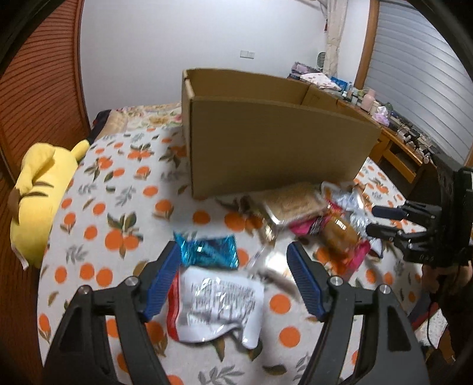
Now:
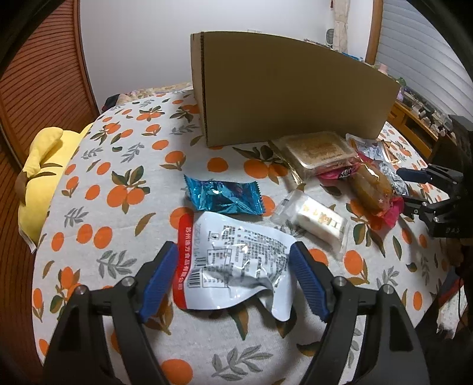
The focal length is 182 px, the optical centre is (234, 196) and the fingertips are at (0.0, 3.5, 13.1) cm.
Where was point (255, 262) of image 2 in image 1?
[228, 308]
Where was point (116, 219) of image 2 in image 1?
[115, 262]
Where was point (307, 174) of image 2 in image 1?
[280, 229]
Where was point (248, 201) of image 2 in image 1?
[225, 255]
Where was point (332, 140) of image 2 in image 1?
[306, 193]
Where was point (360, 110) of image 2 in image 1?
[338, 157]
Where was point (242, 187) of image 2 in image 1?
[221, 242]
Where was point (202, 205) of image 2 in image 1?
[188, 261]
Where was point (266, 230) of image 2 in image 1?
[239, 279]
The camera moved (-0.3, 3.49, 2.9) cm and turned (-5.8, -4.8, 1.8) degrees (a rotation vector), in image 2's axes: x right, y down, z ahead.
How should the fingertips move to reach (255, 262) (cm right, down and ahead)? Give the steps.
In image 1: (228, 308)
Lens distortion: too large to triangulate
Depth by eye ≈ 10.3 cm
Right of the camera ≈ 1.2 cm
Down from the camera ≈ 3.9 cm
Offset = (right, down, depth) - fingertips = (1.2, 3.9, 10.3) - (0.0, 3.5, 13.1) = (1.2, 0.4, -2.8) cm
If I closed now, would that point be between the fingertips? maybe
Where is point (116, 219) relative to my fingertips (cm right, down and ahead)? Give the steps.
In image 1: (115, 262)
Lens distortion: too large to triangulate
Depth by eye ≈ 13.4 cm
Right of the camera ≈ -10.3 cm
Down from the camera ≈ 1.9 cm
Offset = (right, down, depth) - fingertips = (-10.3, 1.9, 13.4) - (0.0, 3.5, 13.1) = (-10.3, -1.6, 0.3) cm
If I closed now, would that point be between the fingertips? no
